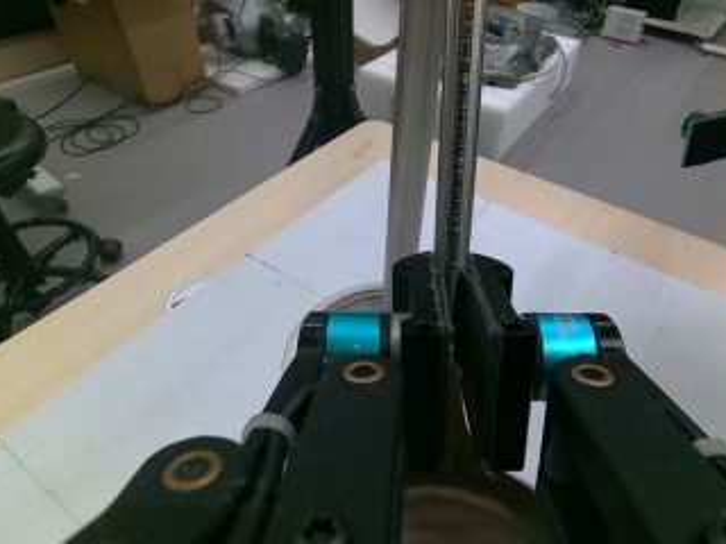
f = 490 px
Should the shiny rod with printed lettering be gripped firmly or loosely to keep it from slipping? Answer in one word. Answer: Firmly
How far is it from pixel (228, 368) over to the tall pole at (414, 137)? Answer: approx. 21.1 cm
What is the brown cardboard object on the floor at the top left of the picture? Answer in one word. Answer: Box
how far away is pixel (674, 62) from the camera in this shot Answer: approx. 262.6 cm
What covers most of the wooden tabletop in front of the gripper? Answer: White paper-like sheets
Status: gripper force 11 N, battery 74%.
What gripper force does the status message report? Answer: 11 N
